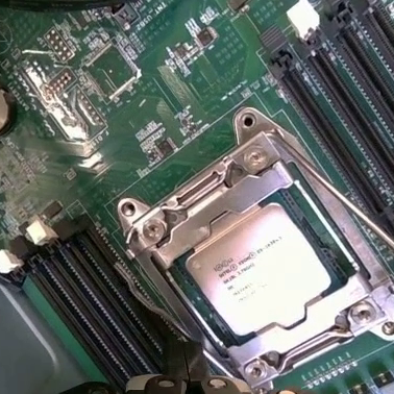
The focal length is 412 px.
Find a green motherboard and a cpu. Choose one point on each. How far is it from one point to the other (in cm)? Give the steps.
Green motherboard: pixel (163, 115), depth ≈ 15.5 cm
Cpu: pixel (261, 271), depth ≈ 15.3 cm
Gap across the image ≈ 6.9 cm
Depth gap = 15.5 - 15.3 = 0.2 cm
Distance = √(gap across the image² + depth gap²) = √(6.9² + 0.2²) = 6.9 cm
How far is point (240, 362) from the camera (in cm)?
16.5
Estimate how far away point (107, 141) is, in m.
0.162
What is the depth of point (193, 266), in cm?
15.8
